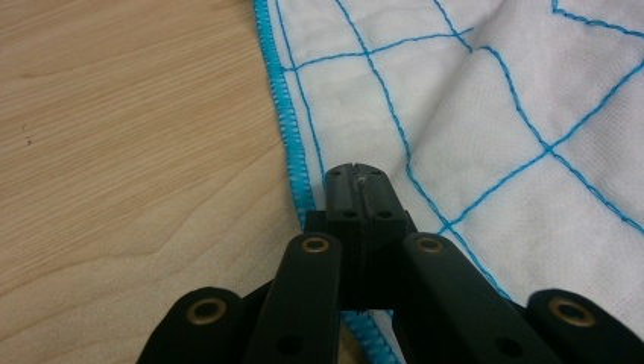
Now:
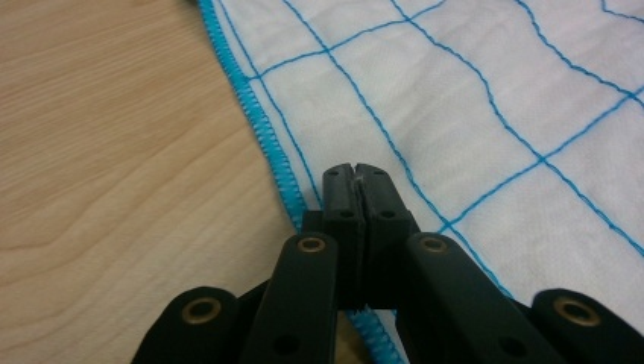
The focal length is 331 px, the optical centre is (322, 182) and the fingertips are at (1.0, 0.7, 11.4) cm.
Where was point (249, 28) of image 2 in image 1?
[296, 20]
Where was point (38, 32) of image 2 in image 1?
[122, 34]
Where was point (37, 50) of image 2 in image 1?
[123, 52]
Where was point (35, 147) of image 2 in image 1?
[130, 152]
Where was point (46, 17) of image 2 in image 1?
[128, 19]
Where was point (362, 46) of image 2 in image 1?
[402, 54]
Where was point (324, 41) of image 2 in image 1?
[365, 44]
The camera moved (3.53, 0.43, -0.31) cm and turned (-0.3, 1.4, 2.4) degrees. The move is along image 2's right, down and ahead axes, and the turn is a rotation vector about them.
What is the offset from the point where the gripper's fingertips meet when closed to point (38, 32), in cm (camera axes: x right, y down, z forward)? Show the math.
In image 1: (122, 34)
Lens distortion: small
Corrected for the turn = (122, 34) rotated by (0.3, -1.4, -2.4) degrees = (104, 38)
Shift in x = 104 - 38 = 66 px
Pixels from centre = 104 - 322 = -218 px
Depth = (focal length * move right - pixels from centre * move ahead) / shift = (331 * 3.53 - (-218) * (-0.31)) / 66 = (1168.43 - 67.58) / 66 = 1100.85 / 66 = 16.7 cm
Right of the camera ~ -14.4 cm
Down from the camera ~ -7.7 cm
Offset = (right, down, depth) - fingertips = (-14.4, -7.7, 16.7) - (1.0, 0.7, 11.4) = (-15.4, -8.4, 5.3) cm
Between the fingers? no
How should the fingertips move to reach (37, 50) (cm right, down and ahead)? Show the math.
In image 1: (123, 52)
Lens distortion: small
Corrected for the turn = (123, 52) rotated by (0.3, -1.4, -2.4) degrees = (106, 57)
Shift in x = 106 - 37 = 69 px
Pixels from centre = 106 - 322 = -216 px
Depth = (focal length * move right - pixels from centre * move ahead) / shift = (331 * 3.53 - (-216) * (-0.31)) / 69 = (1168.43 - 66.96) / 69 = 1101.47 / 69 = 16.0 cm
Right of the camera = (x - centre x) * depth / focal length = (37 - 322) * 16.0 / 331 = -13.8 cm
Down from the camera = (y - centre y) * depth / focal length = (50 - 182) * 16.0 / 331 = -6.4 cm
Offset = (right, down, depth) - fingertips = (-13.8, -6.4, 16.0) - (1.0, 0.7, 11.4) = (-14.8, -7.1, 4.6) cm
Between the fingers? no
